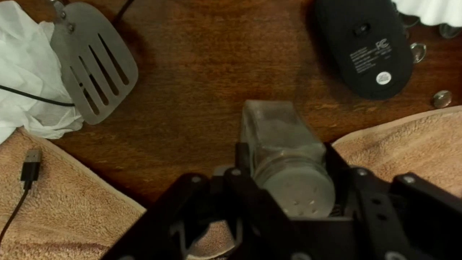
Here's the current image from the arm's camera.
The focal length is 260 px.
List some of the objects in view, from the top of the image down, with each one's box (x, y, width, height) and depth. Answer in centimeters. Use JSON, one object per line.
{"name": "metal slotted spatula", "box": [51, 0, 87, 124], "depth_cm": 21.6}
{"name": "black computer mouse", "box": [315, 0, 98, 99], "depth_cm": 21.2}
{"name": "white crumpled tissue", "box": [0, 1, 83, 142], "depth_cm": 21.9}
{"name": "peach towel", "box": [0, 106, 462, 154], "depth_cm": 26.3}
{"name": "black USB cable", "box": [0, 149, 42, 97], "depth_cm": 25.1}

